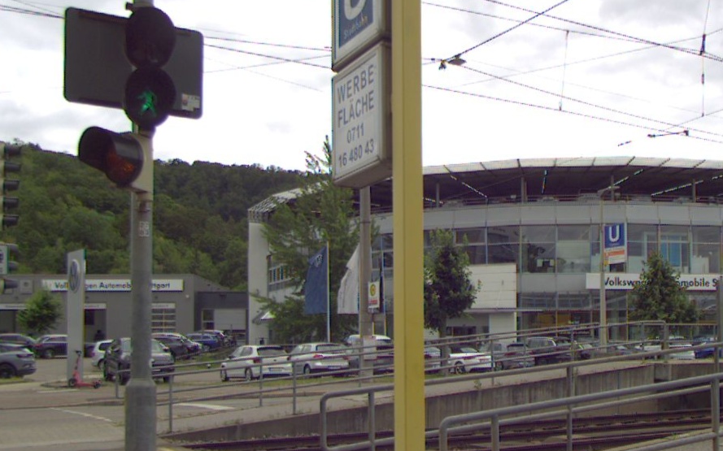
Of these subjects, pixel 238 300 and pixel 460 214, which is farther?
pixel 238 300

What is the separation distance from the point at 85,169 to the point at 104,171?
0.40 ft

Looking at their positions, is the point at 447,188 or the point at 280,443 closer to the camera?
the point at 280,443

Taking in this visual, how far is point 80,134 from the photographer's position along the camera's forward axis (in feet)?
13.4

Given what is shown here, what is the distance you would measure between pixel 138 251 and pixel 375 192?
1.44 meters

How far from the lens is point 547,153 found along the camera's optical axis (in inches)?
2068

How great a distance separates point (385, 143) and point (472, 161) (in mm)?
50225

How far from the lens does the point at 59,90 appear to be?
14.7 ft

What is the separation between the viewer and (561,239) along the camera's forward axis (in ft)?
174

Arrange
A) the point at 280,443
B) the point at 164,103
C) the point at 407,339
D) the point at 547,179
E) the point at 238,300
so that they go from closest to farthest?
the point at 164,103
the point at 407,339
the point at 280,443
the point at 547,179
the point at 238,300

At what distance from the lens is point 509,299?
51.1m

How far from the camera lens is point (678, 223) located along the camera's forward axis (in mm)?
57294

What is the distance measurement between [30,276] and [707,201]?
195 feet

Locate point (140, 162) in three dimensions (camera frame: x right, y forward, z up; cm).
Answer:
(-112, 421, 30)

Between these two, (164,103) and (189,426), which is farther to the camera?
(189,426)

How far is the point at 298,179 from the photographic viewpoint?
53486mm

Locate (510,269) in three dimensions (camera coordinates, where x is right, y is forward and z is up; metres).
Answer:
(9.62, 51.30, -2.70)

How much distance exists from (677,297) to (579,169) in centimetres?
1899

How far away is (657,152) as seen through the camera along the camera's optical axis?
170ft

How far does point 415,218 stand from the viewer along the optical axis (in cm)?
491

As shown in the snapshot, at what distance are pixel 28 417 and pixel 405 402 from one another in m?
12.5

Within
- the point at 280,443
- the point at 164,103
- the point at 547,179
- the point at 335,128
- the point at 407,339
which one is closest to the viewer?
the point at 164,103

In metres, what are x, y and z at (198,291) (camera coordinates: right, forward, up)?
(-15.80, 78.73, -6.22)
